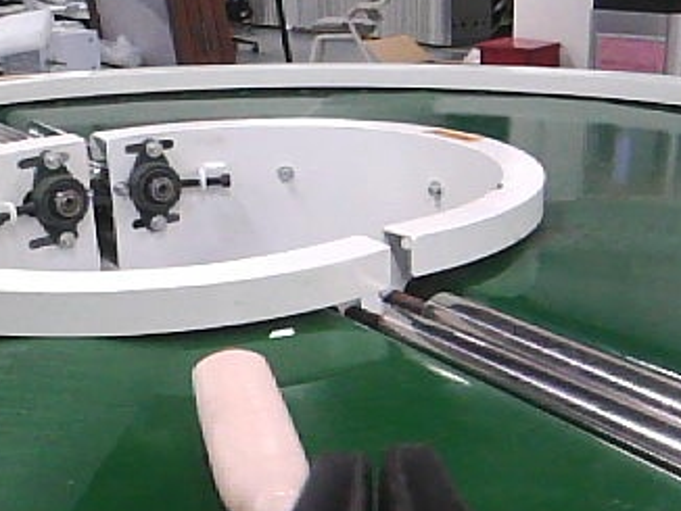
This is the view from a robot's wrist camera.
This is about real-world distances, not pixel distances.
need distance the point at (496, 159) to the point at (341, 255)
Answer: Roughly 0.33 m
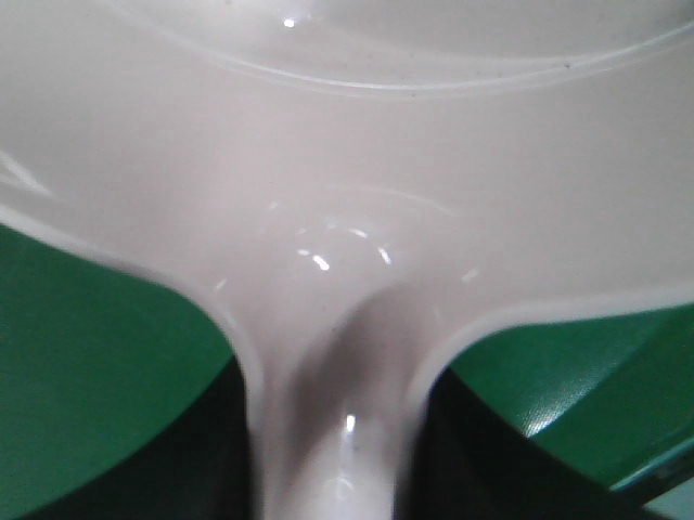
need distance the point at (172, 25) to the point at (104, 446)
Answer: Roughly 0.22 m
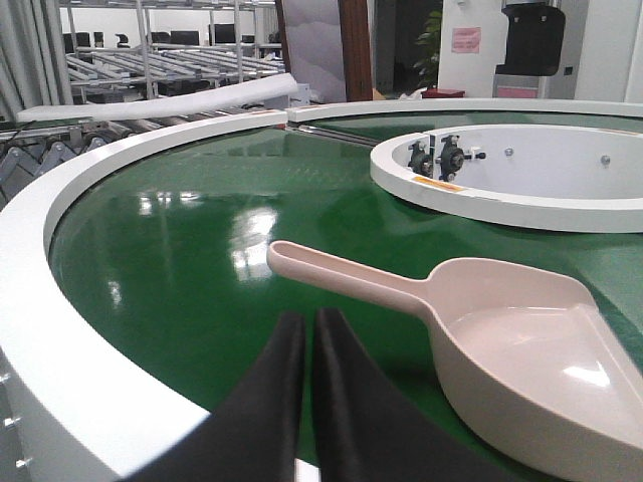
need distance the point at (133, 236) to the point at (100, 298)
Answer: Roughly 0.17 m
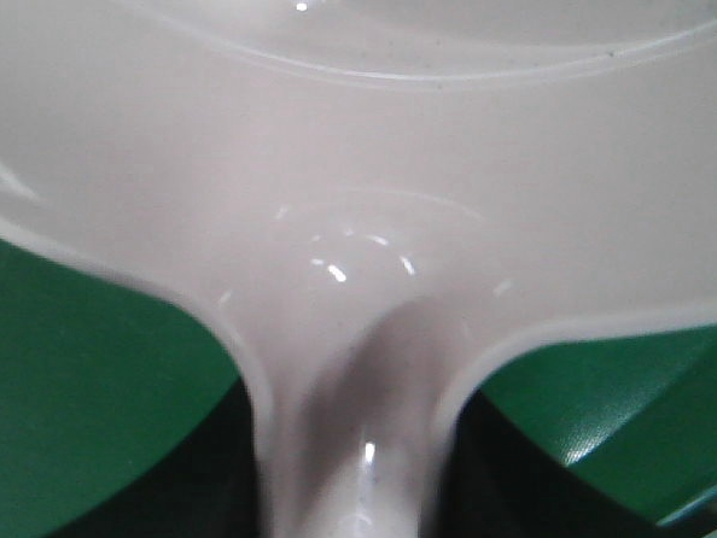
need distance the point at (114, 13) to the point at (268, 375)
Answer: Roughly 0.08 m
